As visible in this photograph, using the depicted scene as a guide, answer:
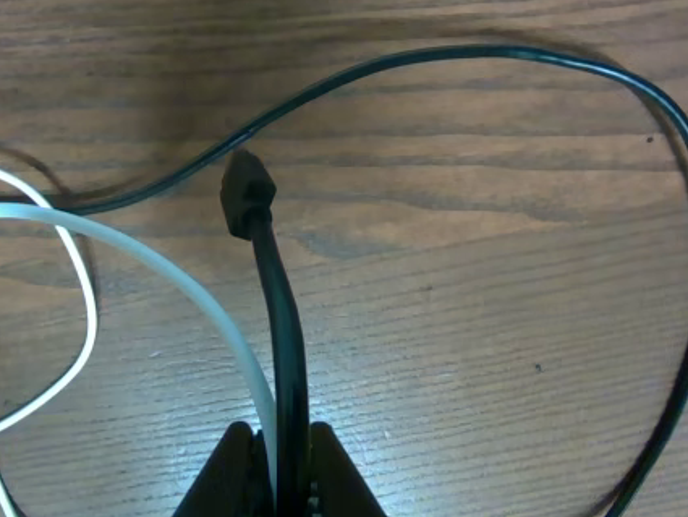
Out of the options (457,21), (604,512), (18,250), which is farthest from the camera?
(604,512)

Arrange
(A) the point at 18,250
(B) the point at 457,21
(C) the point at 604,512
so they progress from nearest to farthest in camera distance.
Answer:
(A) the point at 18,250
(B) the point at 457,21
(C) the point at 604,512

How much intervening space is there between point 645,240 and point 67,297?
23.2 cm

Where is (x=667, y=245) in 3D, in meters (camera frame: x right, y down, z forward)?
(0.133, -0.005, 0.235)

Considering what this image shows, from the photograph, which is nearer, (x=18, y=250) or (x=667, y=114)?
(x=18, y=250)

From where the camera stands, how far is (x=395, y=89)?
0.681 ft

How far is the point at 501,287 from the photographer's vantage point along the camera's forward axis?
22.0 cm

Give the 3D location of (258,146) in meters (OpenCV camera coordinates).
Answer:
(-0.033, -0.042, 0.197)

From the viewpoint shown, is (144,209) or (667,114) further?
(667,114)

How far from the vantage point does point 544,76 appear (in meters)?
0.220

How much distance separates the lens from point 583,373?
23.0cm

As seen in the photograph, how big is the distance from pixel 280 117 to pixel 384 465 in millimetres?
143

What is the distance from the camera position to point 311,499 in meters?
0.071

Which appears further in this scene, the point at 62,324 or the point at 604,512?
the point at 604,512

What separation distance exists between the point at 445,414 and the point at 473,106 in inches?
4.84

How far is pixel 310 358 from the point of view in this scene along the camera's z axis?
20.5 centimetres

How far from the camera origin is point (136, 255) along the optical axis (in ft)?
0.619

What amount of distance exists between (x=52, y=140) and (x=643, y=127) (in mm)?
233

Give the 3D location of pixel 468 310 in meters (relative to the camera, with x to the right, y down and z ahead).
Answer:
(0.049, 0.021, 0.218)

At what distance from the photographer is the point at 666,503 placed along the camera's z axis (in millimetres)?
241

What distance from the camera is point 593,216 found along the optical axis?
0.227 metres

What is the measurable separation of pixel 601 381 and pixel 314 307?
125mm

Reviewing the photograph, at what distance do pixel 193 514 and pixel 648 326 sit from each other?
22.6cm
